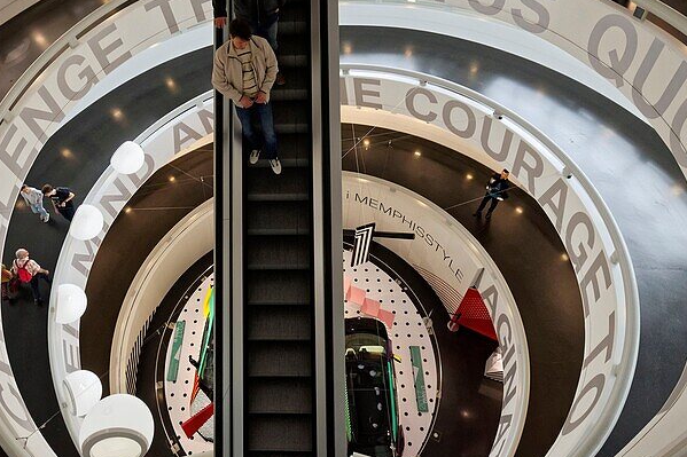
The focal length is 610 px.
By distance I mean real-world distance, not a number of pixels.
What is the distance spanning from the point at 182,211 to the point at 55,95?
4.67 meters

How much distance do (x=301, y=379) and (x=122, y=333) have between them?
8.99 meters

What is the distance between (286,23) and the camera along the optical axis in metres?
4.54

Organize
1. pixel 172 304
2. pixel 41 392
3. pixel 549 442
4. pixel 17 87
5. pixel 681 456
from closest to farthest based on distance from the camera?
pixel 681 456 → pixel 17 87 → pixel 41 392 → pixel 549 442 → pixel 172 304

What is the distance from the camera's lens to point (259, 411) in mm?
3941

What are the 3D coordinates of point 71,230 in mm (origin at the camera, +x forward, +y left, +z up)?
(8846, 4157, -33)

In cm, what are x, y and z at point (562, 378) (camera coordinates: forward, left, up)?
(1041, -343, -235)

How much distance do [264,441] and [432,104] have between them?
30.5ft

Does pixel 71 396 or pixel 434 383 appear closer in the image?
pixel 71 396

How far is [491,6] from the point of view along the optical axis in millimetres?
10470

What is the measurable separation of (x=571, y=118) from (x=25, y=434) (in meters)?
9.62

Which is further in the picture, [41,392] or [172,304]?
[172,304]

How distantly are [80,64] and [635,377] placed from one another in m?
8.88

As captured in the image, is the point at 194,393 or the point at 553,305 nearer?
the point at 553,305

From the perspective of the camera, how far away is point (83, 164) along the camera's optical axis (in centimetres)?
1037

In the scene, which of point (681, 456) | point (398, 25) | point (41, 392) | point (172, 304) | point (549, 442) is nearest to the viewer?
point (681, 456)

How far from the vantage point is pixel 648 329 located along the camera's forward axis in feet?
26.9

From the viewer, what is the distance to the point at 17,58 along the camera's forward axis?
8.59 m

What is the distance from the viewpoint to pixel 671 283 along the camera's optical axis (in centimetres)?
864

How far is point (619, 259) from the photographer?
821 cm

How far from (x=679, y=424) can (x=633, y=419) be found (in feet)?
8.83

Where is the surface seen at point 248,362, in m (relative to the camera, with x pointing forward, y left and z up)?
(3.96, 0.63, -0.86)

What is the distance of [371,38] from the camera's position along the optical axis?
1223 cm
